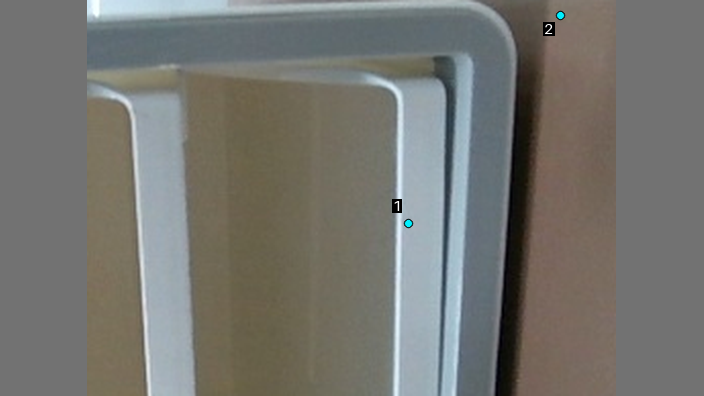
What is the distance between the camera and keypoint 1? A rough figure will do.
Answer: 8 in
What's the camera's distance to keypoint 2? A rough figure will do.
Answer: 8 in
